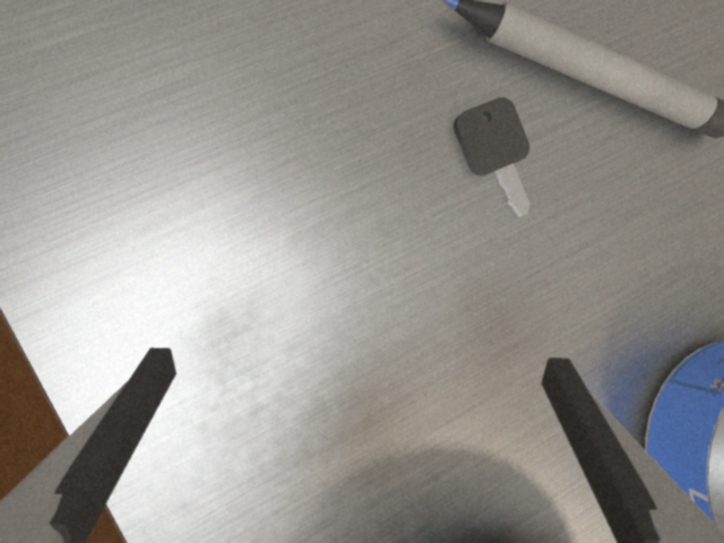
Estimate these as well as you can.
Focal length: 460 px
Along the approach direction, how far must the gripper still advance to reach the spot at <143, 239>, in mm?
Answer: The spot at <143, 239>: 58 millimetres.
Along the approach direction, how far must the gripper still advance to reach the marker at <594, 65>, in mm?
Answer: The marker at <594, 65>: 108 millimetres.
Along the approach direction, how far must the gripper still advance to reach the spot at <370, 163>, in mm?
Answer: The spot at <370, 163>: 86 millimetres.
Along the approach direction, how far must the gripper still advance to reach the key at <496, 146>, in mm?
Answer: The key at <496, 146>: 95 millimetres.
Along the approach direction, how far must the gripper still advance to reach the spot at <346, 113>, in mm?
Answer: The spot at <346, 113>: 93 millimetres.
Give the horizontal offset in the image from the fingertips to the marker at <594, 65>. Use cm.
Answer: 8.5 centimetres to the right, approximately.
